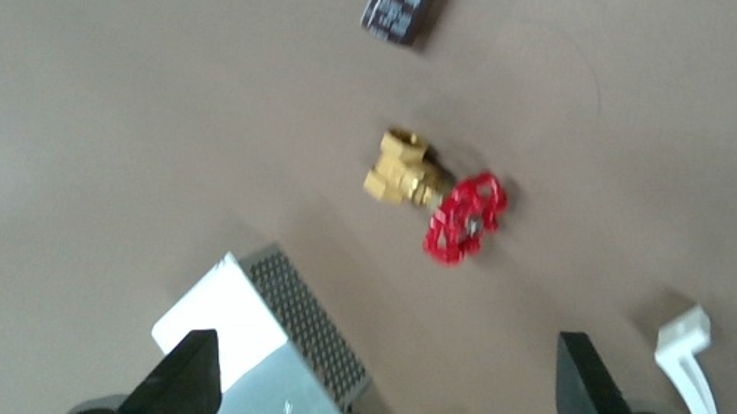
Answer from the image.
Q: Name the horizontal side of the red-handled brass valve, as seen in the picture, where the gripper is.
A: Left
Q: To get the red-handled brass valve over to the grey metal box near (279, 368), would it have to go right or left in the image?
A: Left
Q: Does 40 cm of forward motion undershoot the grey metal box near (279, 368), in terms of where the gripper's fingertips end up? Write 1 for yes and 0 for no.
A: 0
Q: vertically in the picture, does the red-handled brass valve go down or up to reach the grey metal box near (279, 368)?
A: Down
